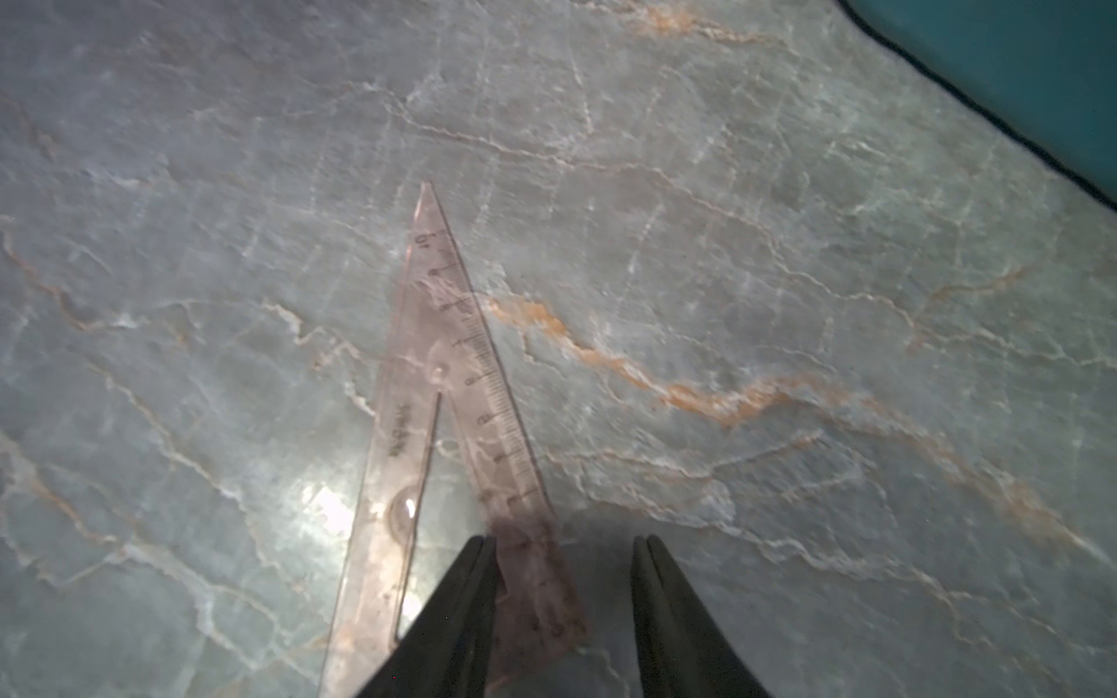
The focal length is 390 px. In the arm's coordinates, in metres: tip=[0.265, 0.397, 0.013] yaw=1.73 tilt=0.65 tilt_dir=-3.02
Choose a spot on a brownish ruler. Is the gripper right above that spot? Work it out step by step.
Brownish ruler: at (440, 359)
Where the gripper would land: (562, 560)
Gap right in the image ~ -0.033 m
Gap up in the image ~ 0.047 m
Image right, in the arm's axes = (cos(yaw), sin(yaw)) = (cos(1.73), sin(1.73)) = (-0.159, 0.987)
Image up, in the arm's axes = (-sin(yaw), cos(yaw)) = (-0.987, -0.159)
Move = gap right * image right + gap up * image up = -0.033 * (-0.159, 0.987) + 0.047 * (-0.987, -0.159) = (-0.041, -0.040) m
New position = tip + move = (0.265, 0.397) + (-0.041, -0.040) = (0.224, 0.357) m
Length of the move = sqrt((-0.041)**2 + (-0.040)**2) = 0.057 m
Lined up (within 0.02 m)? 0.057 >= 0.02, so no
